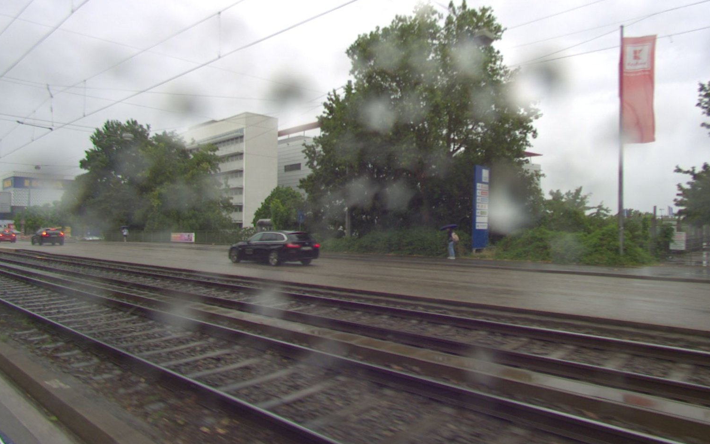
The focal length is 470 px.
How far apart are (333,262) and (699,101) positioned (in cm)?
1976

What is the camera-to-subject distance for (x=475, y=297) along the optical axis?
418 inches

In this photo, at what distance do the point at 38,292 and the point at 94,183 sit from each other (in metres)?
55.5

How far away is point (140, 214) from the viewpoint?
195 feet

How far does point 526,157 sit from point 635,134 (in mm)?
12459

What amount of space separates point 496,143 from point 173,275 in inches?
701

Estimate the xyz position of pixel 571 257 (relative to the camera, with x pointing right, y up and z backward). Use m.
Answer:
(9.48, -1.50, -20.03)

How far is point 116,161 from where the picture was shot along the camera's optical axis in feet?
208

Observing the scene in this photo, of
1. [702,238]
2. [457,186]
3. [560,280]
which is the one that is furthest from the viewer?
[457,186]

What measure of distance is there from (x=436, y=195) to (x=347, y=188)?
21.1 ft

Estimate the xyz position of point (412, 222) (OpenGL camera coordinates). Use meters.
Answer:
(3.58, -0.05, -28.64)

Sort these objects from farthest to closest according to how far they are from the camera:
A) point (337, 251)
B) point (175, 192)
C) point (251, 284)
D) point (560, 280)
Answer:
point (175, 192) → point (337, 251) → point (560, 280) → point (251, 284)

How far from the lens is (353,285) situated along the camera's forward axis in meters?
13.3

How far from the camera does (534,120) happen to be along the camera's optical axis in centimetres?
2771

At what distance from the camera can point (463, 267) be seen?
20.1 metres

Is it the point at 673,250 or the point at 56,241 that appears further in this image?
the point at 56,241

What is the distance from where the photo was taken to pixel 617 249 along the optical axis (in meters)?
19.0

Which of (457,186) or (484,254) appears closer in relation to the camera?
(484,254)

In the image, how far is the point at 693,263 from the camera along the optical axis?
21.3 meters

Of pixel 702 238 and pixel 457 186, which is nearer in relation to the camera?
pixel 702 238

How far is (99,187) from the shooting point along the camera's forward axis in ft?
220

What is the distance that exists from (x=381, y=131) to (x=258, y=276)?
1019 centimetres

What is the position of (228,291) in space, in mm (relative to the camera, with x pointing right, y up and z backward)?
(-3284, -1771, -12473)
